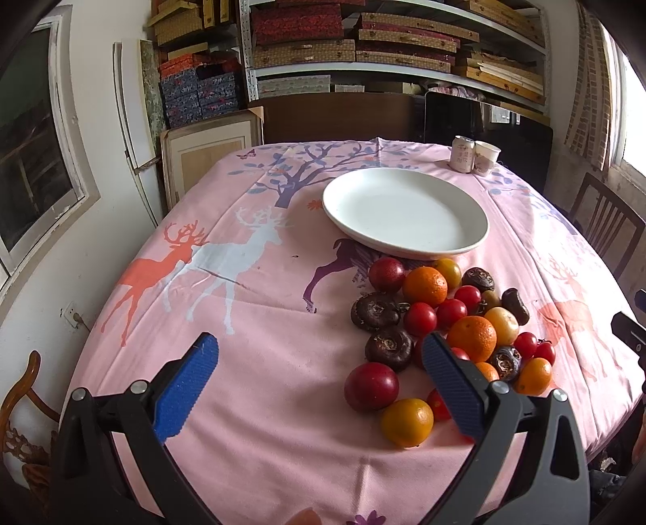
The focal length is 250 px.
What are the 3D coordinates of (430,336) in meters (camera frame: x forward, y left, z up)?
(0.103, -0.051, -0.032)

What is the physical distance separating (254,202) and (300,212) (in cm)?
9.7

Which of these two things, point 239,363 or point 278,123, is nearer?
point 239,363

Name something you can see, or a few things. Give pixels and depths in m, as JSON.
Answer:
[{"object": "fruits", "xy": [452, 331], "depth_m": 0.187}, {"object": "pink cloth", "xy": [262, 363], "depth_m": 0.203}, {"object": "empty white plate", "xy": [403, 211], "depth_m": 0.375}]

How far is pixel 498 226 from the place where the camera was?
1.149 ft

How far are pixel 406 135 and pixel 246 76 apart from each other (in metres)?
0.94

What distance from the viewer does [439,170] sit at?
53.8 cm

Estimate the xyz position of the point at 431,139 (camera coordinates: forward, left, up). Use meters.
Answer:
(1.085, -0.589, 0.666)

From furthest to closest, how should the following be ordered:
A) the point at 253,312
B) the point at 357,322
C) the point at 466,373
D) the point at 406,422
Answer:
the point at 253,312 > the point at 357,322 > the point at 406,422 > the point at 466,373

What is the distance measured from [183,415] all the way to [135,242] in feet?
4.81

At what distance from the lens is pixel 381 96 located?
1051 millimetres

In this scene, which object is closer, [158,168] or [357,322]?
[357,322]

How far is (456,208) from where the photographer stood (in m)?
0.37

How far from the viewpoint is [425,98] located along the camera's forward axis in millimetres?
969

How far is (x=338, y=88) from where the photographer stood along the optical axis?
1.09m

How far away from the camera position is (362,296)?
0.774 feet

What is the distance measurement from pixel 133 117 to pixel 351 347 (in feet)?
5.14

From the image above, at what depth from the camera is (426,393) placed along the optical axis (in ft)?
0.57
